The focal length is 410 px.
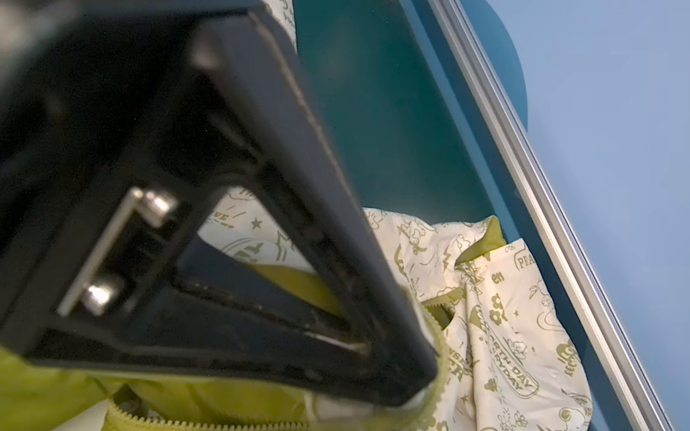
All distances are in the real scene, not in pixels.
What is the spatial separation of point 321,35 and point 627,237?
0.440 m

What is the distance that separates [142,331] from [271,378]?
0.028 metres

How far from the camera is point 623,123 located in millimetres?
476

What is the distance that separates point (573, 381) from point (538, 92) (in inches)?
13.58

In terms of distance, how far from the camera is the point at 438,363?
102 mm

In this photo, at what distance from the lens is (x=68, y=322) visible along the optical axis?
2.67 inches

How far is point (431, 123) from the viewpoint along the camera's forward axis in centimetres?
59.5

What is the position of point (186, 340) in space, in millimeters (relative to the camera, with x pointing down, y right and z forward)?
(23, -32, 80)

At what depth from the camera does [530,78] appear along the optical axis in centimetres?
56.3

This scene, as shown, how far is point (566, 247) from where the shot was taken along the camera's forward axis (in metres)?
0.486

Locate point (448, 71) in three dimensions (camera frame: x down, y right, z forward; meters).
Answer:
(-0.209, 0.161, 0.642)

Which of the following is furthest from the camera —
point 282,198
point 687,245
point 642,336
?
point 642,336

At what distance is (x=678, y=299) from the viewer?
1.438ft

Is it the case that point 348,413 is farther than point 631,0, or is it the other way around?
point 631,0

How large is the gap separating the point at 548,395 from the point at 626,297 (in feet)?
0.582

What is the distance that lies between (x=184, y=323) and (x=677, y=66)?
54.9 cm

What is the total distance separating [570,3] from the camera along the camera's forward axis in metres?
0.520

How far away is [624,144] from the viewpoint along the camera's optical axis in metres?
0.476

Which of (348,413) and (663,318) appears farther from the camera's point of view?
(663,318)

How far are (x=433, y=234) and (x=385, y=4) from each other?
0.441m

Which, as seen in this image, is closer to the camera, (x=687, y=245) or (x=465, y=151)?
(x=687, y=245)

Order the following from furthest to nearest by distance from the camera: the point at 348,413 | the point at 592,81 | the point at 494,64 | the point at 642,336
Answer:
the point at 494,64 → the point at 592,81 → the point at 642,336 → the point at 348,413

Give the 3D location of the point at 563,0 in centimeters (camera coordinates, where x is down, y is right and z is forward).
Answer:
(-25.5, 27.7, 52.8)
